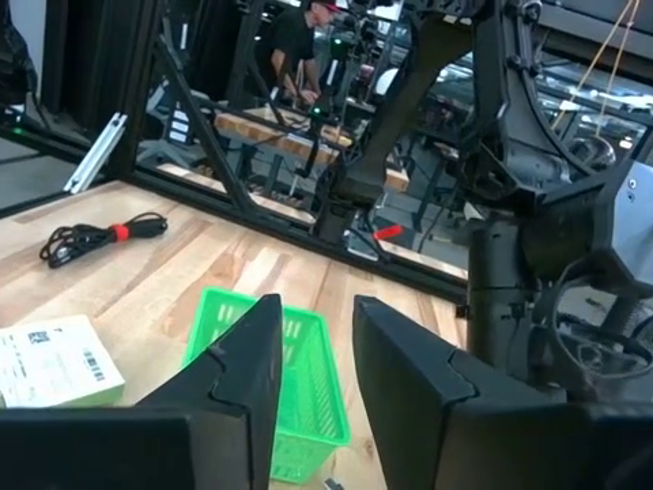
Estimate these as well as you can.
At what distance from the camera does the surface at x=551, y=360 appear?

Around 297 millimeters.

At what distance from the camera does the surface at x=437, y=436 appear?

Around 66 millimeters.

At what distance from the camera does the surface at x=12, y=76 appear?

Around 667 millimeters.

